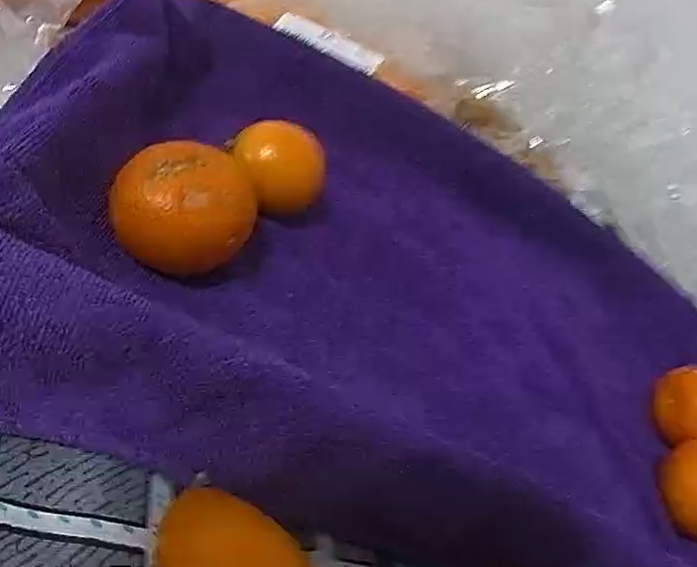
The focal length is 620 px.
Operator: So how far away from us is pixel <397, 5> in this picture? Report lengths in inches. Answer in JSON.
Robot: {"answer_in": 13.6}
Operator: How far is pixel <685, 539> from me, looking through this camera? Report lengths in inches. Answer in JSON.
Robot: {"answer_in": 8.8}
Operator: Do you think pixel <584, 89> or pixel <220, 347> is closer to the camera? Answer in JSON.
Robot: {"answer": "pixel <220, 347>"}
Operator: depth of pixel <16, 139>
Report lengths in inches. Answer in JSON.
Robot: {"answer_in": 5.3}
